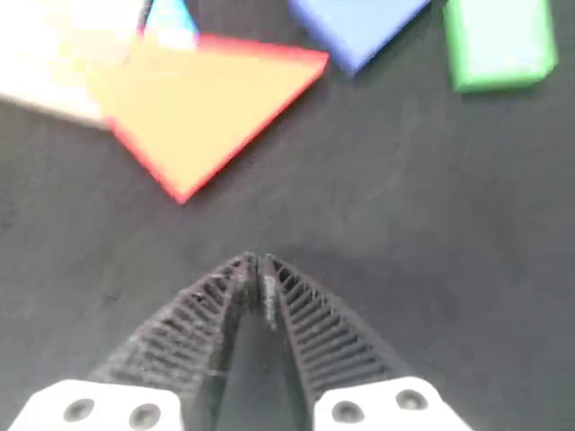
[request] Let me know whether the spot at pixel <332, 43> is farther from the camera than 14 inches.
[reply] no
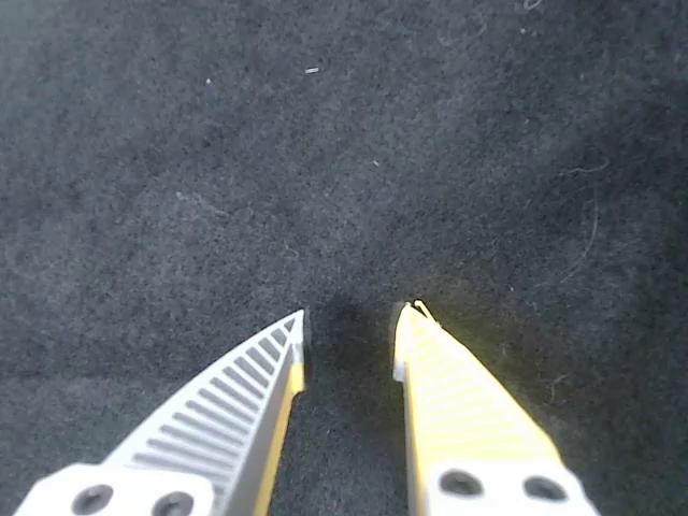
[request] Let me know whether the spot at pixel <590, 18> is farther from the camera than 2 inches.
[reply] yes
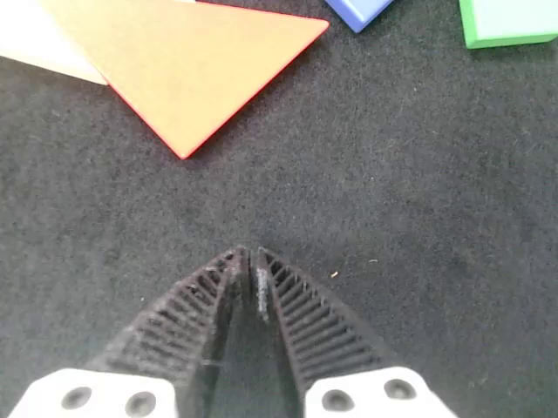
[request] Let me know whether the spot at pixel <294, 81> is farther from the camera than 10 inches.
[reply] no
